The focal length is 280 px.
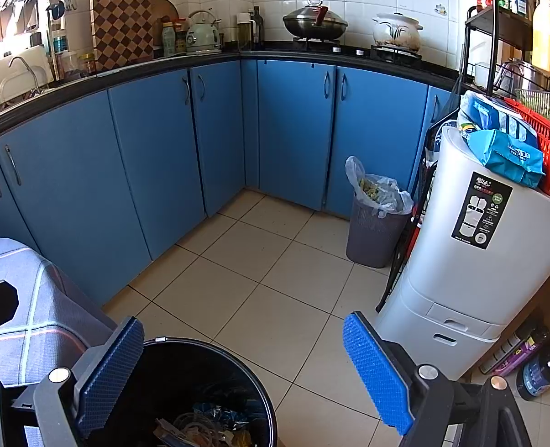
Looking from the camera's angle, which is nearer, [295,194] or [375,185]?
[375,185]

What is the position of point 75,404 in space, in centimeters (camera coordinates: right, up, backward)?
(-5.6, -5.2, -5.3)

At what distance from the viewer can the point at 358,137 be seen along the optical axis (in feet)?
3.683

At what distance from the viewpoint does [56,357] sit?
0.598 ft

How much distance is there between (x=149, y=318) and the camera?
2.929 feet

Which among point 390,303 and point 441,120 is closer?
point 390,303

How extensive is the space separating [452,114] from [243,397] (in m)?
1.054

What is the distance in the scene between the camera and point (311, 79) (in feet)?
3.507

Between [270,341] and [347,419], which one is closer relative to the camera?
[347,419]

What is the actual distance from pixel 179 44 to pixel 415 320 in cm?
168.2

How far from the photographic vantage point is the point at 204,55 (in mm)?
951

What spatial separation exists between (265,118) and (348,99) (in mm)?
414

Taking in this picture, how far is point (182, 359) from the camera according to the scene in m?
0.306

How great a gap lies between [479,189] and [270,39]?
1622 mm

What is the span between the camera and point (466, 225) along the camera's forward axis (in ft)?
1.381

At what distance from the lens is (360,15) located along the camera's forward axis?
119.4 centimetres

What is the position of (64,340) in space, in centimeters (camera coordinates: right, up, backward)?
(-20.9, -11.6, -20.4)
